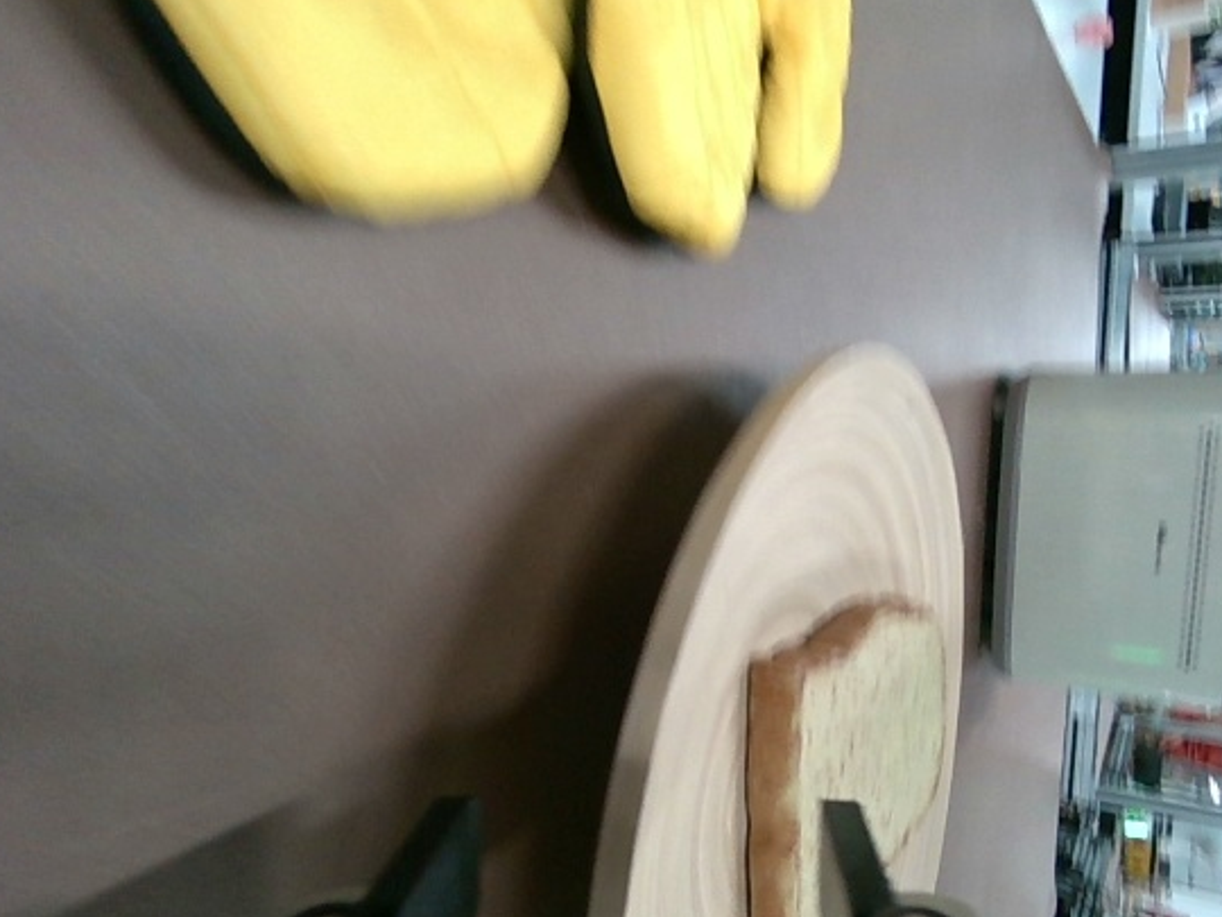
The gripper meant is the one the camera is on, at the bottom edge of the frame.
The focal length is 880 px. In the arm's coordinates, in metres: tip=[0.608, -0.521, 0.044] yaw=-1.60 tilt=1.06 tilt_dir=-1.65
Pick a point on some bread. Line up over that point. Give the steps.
Bread: at (847, 718)
Spot straight below the gripper: (623, 867)
Error right in the picture ≈ 0.119 m
Error up in the picture ≈ -0.008 m, ignoring height (the point only appears above the landing spot because of the viewpoint)
Picture right, in the arm's axes = (cos(yaw), sin(yaw)) = (cos(-1.60), sin(-1.60)) = (-0.029, -1.000)
Picture up, in the arm's axes = (-sin(yaw), cos(yaw)) = (1.000, -0.029)
Move = error right × picture right + error up × picture up = 0.119 × (-0.029, -1.000) + (-0.008) × (1.000, -0.029) = (-0.011, -0.119) m
Target = tip + move = (0.608, -0.521) + (-0.011, -0.119) = (0.597, -0.640) m
Distance to move = √((-0.011)² + (-0.119)²) = 0.120 m
Lined up already (within 0.02 m)? 0.120 ≥ 0.02, so no
